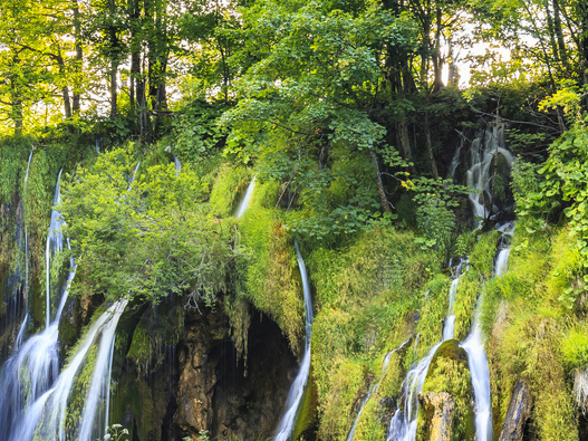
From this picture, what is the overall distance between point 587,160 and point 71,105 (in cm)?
1559

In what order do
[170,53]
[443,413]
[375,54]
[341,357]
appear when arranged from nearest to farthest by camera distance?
[443,413] < [341,357] < [375,54] < [170,53]

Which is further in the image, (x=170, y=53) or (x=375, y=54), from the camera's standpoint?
(x=170, y=53)

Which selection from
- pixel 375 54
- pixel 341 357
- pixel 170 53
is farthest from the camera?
pixel 170 53

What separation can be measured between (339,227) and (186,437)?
191 inches

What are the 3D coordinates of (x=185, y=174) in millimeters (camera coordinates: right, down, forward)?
(-2223, -938, 17185)

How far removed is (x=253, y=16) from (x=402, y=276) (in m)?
6.55

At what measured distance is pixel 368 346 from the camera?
48.8 feet

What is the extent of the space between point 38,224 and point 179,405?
647cm

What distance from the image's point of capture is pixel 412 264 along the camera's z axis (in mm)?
15916

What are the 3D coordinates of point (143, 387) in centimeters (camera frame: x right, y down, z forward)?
(-290, 322, 1611)

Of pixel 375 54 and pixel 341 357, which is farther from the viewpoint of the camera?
pixel 375 54

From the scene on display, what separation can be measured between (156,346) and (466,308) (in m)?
6.03

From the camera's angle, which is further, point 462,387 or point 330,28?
point 330,28

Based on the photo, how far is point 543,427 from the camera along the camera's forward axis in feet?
38.3

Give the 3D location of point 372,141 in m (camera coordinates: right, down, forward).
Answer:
(1.45, -1.49, 16.14)

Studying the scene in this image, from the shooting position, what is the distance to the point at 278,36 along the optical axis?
55.8ft

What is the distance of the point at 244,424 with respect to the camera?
16.5 meters

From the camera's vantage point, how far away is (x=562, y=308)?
12.7 m

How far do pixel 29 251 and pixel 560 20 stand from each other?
41.2ft

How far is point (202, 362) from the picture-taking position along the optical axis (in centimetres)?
1636

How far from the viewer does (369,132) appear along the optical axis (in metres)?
16.3

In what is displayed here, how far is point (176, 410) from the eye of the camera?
16205 mm
